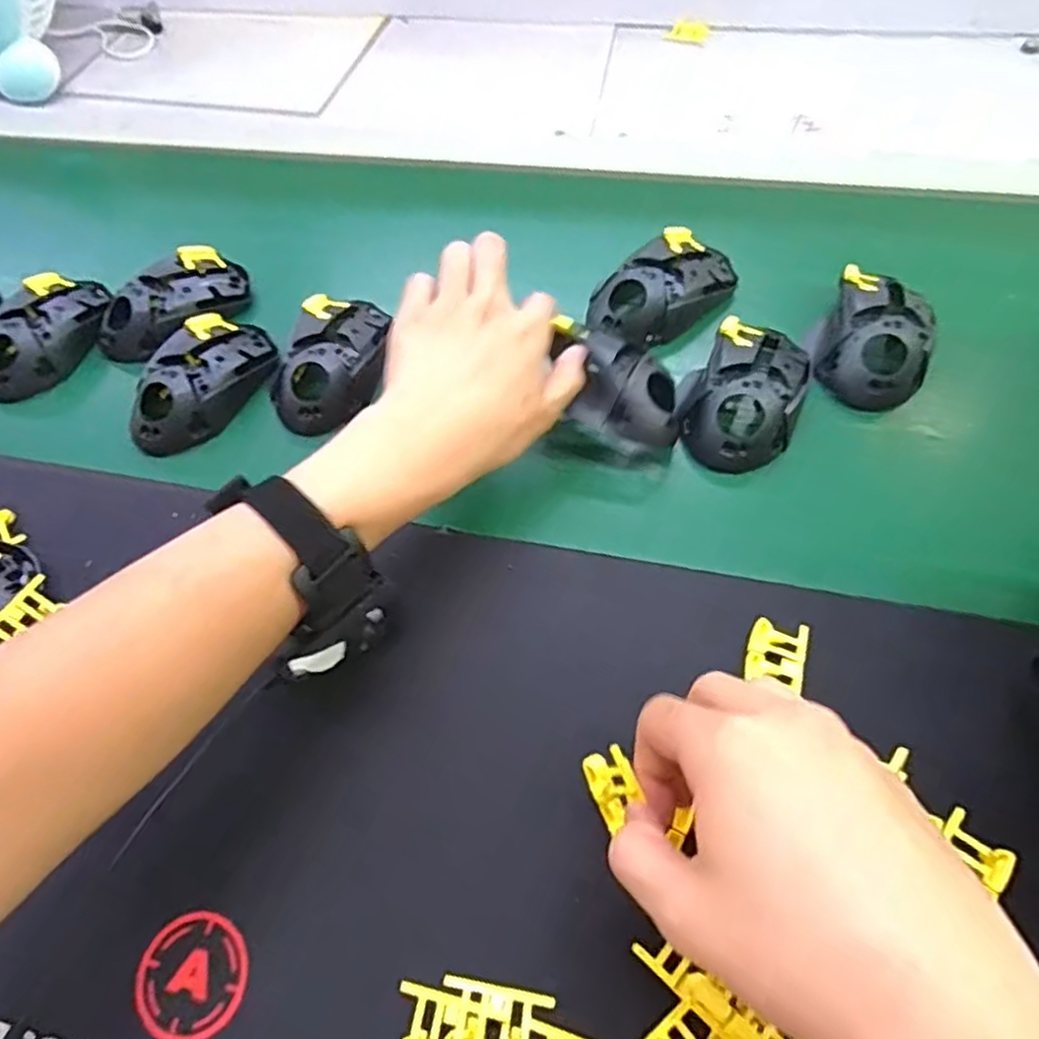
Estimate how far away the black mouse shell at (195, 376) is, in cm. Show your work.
Endpoints: (256, 325), (143, 452)
Real span ≈ 11.5 cm
Span in pixels = sqrt((256 - 143)^2 + (452 - 325)^2) = 170 px
Focal length ≈ 710 px
Distance from the camera = focal length * real span / span in pixels = 710 * 11.5 / 170 = 48.0 cm
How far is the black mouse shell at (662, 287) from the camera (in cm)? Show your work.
Endpoints: (606, 333), (715, 249)
Real span ≈ 9.7 cm
Span in pixels = sqrt((715 - 606)^2 + (333 - 249)^2) = 138 px
Distance from the camera = focal length * real span / span in pixels = 710 * 9.7 / 138 = 49.9 cm
